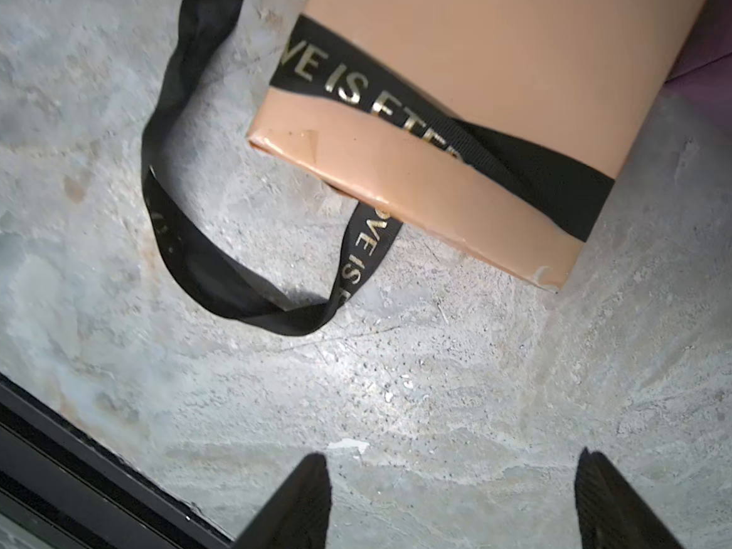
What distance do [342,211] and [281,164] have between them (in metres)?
0.04

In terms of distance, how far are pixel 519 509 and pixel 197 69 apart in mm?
287

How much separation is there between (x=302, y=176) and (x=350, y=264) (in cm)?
4.8

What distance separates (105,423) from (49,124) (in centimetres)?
14.4

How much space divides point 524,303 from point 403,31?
14.8 cm

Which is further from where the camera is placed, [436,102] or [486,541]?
[486,541]

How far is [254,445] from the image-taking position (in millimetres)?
258

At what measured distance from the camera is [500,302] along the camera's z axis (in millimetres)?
227

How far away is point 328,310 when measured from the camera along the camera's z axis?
8.71 inches

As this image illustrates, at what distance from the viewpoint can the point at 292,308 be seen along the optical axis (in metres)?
0.24

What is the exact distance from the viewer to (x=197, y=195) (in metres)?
0.23

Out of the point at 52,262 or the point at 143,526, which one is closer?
the point at 52,262

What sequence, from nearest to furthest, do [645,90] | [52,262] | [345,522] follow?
[645,90]
[52,262]
[345,522]

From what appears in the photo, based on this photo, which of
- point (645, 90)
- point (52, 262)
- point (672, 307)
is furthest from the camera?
point (52, 262)

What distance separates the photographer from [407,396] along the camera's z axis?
0.24m

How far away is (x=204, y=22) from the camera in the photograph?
205 mm

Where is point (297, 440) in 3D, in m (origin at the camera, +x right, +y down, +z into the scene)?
(-0.035, 0.086, 0.256)

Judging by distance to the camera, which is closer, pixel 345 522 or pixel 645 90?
pixel 645 90

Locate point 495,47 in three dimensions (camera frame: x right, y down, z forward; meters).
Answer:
(0.047, -0.077, 0.141)

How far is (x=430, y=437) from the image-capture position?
25.0 centimetres

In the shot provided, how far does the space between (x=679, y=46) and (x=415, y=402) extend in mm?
204

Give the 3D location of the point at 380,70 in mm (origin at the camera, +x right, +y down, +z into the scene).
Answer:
(6, -66, 144)

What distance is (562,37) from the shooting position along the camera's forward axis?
13.8 cm
